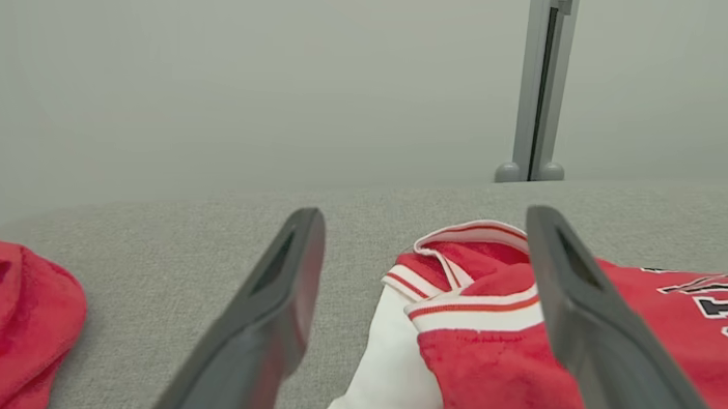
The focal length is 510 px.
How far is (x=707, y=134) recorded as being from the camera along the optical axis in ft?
2.463

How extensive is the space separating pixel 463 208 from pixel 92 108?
22.67 inches

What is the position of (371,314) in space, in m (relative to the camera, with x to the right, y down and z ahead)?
(0.005, 0.064, 0.298)

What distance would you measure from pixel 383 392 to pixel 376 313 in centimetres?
5.4

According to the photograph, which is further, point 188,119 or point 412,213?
point 188,119

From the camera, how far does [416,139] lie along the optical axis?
76.5 centimetres

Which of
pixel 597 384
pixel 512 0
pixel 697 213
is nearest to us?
pixel 597 384

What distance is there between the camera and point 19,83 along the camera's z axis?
0.728 meters

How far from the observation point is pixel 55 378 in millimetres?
276

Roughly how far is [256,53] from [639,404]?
70.9 cm

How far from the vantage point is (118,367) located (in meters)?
0.279

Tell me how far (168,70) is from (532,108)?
1.704ft

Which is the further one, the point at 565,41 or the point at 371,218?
the point at 565,41

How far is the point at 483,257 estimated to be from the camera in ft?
1.012

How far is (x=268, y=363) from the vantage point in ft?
0.249

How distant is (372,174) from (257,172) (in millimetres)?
172

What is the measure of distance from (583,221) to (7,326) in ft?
1.194

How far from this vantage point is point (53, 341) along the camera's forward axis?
269 mm

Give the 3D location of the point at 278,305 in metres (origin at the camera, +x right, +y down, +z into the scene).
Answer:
(-0.013, 0.015, 0.080)

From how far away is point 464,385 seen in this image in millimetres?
191

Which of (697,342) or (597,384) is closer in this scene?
(597,384)

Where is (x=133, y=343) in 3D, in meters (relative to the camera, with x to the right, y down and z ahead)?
(-0.122, 0.075, 0.293)

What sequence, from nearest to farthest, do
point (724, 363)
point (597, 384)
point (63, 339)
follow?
1. point (597, 384)
2. point (724, 363)
3. point (63, 339)
